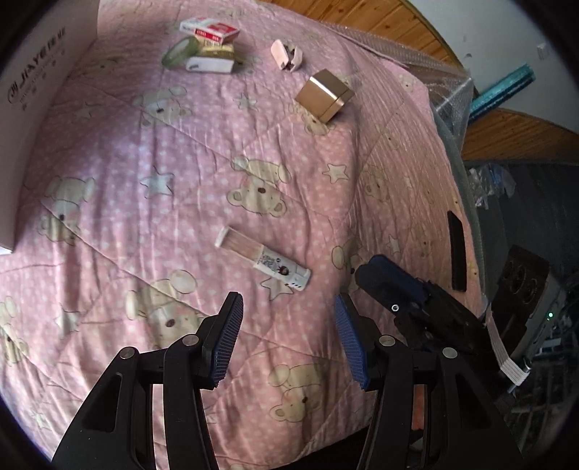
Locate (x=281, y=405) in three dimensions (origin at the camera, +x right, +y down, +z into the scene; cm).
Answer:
(-0.4, 13.7, 14.7)

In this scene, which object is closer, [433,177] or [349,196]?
[349,196]

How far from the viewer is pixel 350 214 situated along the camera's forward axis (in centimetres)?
21.5

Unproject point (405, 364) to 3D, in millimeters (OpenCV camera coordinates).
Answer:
(41, 43, 61)

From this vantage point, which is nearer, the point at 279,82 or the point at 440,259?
the point at 279,82

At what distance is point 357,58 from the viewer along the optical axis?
379 mm

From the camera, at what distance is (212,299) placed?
154 mm

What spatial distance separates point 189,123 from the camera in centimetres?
17.1

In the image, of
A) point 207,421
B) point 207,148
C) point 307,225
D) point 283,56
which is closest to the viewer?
point 207,421

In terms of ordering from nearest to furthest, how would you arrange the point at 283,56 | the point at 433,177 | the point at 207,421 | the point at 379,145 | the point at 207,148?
the point at 207,421 < the point at 207,148 < the point at 283,56 < the point at 379,145 < the point at 433,177

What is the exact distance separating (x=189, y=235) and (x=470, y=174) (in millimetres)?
1754

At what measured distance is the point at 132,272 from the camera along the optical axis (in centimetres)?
12.9

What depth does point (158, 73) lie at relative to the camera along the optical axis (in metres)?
0.16

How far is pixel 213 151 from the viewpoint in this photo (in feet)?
0.58

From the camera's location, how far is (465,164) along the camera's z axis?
1.18 meters

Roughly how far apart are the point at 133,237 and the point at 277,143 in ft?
0.52

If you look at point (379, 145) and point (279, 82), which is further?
point (379, 145)

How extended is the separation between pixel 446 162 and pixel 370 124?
34.3 cm

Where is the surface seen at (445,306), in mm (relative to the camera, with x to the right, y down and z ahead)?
(135, 57, 148)

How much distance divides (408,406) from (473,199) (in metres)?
0.81

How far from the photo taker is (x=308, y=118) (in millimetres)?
244

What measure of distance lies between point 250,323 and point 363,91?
422mm

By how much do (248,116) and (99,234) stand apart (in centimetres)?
17.5
